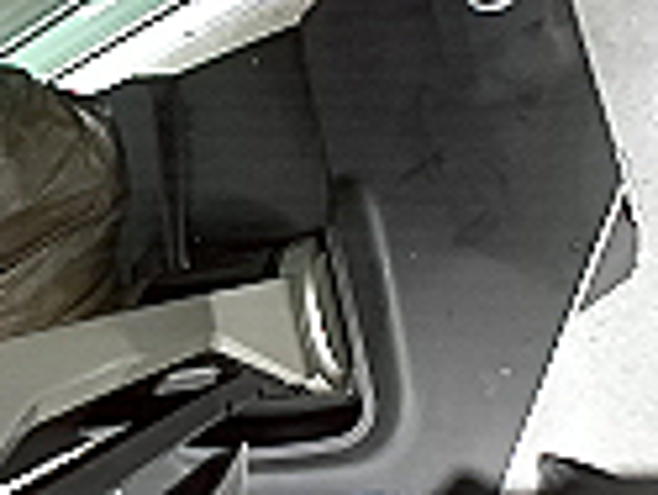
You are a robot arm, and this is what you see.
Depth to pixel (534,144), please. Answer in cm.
The estimated depth of pixel (534,144) from the camera is 37.1cm.
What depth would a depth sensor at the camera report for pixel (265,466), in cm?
Relative to the camera, pixel (265,466) sits at a depth of 39.8cm.
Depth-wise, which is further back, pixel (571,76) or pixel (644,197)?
From the camera's viewpoint, the farther of pixel (571,76) and pixel (644,197) is pixel (644,197).
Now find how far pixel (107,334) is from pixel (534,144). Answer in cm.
The estimated distance from pixel (107,334) to pixel (534,144) is 32.7cm.
